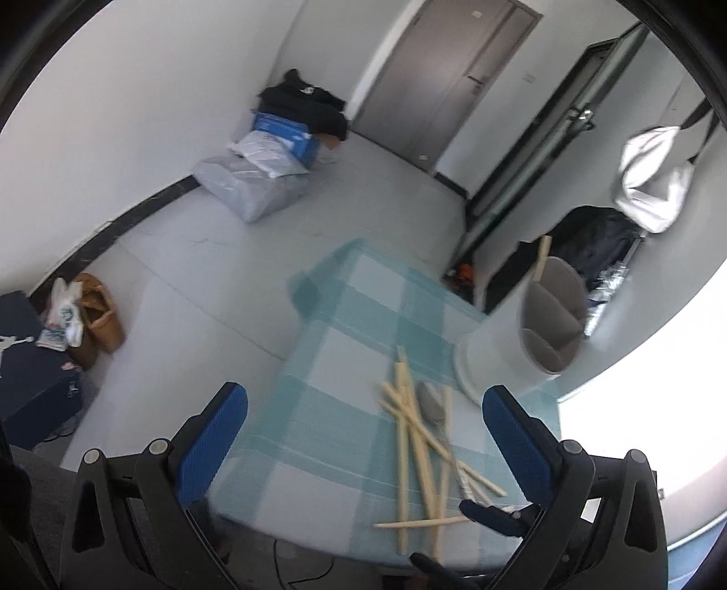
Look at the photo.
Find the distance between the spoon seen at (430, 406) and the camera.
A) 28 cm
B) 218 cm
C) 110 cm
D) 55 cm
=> A) 28 cm
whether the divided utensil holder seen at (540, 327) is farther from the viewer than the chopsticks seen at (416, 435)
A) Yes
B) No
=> A) Yes
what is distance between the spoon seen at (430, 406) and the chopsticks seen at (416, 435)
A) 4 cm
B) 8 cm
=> A) 4 cm
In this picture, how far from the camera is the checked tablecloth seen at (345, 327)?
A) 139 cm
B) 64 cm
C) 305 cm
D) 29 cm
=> D) 29 cm
